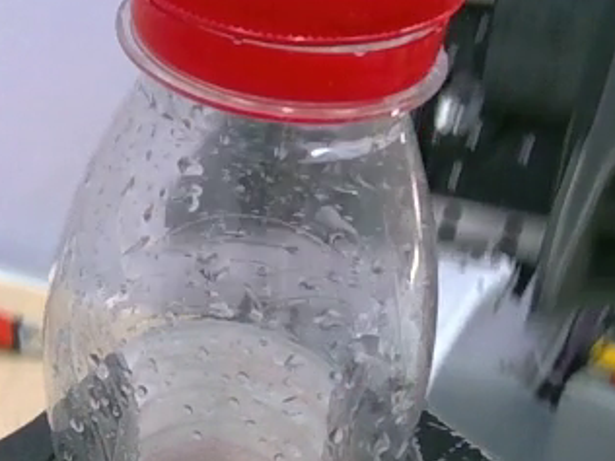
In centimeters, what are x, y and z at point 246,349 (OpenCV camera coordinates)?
(-0.6, 1.1, 8.0)

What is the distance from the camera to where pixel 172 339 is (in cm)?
8.0

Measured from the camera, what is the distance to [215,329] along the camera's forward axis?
0.261ft

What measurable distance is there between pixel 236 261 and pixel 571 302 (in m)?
0.142

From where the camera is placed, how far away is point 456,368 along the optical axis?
32.05 inches

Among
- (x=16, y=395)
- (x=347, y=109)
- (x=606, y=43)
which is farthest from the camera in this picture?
(x=16, y=395)

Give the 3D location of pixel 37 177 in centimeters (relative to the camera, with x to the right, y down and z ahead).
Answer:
(-23.9, -4.6, 73.9)

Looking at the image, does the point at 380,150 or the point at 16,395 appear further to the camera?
the point at 16,395

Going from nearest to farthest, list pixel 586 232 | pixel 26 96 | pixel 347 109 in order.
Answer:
1. pixel 347 109
2. pixel 586 232
3. pixel 26 96

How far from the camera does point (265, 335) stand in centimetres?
8.0

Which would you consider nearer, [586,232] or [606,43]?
[586,232]

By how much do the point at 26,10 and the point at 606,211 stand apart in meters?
0.566

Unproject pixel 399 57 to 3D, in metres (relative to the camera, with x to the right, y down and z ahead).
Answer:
(0.008, -0.015, 0.072)

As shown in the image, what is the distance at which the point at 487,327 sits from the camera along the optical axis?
83.0 cm

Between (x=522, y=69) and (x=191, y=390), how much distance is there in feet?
0.634

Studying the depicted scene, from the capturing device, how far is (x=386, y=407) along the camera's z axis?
8.9cm

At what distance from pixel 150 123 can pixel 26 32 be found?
64.4cm

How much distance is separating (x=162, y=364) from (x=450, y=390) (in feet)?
2.400

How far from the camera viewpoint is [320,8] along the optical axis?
0.066 metres

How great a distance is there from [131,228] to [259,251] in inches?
0.50

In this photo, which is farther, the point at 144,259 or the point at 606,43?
the point at 606,43

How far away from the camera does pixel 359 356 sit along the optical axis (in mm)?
84

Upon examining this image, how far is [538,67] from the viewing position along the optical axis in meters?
0.246
